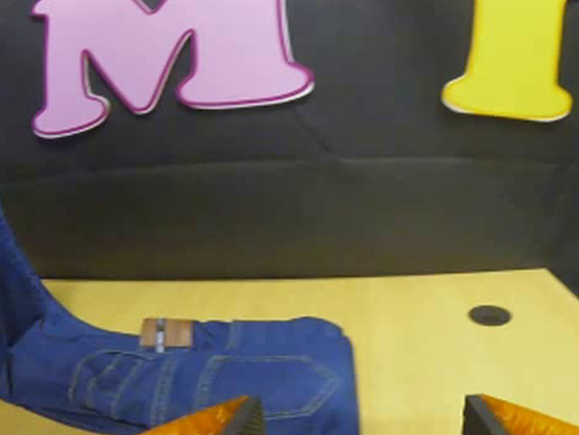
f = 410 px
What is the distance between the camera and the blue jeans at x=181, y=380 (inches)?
The depth is 14.4 inches.
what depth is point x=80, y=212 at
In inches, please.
22.5 inches.
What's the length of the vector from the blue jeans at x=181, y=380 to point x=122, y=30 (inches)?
I get 18.8 inches.
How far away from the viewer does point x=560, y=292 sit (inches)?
I'd estimate 18.4 inches.
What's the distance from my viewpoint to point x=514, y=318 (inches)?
The camera is 17.0 inches from point x=514, y=318.
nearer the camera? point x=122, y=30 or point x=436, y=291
I'd say point x=122, y=30.
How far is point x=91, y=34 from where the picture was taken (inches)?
Roughly 17.0 inches from the viewpoint.
